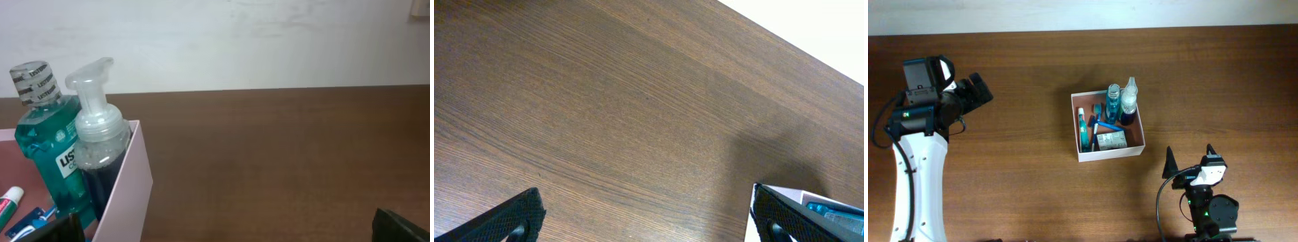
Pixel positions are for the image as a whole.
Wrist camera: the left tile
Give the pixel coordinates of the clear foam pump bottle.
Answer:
(104, 156)

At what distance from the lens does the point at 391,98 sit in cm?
54.7

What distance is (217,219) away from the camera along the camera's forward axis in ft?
1.033

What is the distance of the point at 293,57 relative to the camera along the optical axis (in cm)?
58.4

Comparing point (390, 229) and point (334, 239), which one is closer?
point (390, 229)

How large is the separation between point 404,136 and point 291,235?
272mm

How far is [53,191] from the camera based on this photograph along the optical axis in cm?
28.1

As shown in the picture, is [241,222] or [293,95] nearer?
[241,222]

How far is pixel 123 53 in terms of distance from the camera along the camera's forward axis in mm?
601

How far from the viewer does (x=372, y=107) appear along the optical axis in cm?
51.9

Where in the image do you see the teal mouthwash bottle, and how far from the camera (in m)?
(41,145), 0.250 m

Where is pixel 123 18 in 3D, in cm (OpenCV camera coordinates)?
(-18.0, -20.3, 56.5)

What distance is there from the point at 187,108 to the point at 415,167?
381 millimetres

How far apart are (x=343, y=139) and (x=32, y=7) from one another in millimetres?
625

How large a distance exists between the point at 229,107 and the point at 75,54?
35.1 cm

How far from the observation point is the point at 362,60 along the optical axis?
22.77 inches

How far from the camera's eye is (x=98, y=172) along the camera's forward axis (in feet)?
0.850

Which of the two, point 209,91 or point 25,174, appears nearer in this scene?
point 25,174

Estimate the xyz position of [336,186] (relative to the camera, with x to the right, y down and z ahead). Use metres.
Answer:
(0.150, 0.081, 0.347)
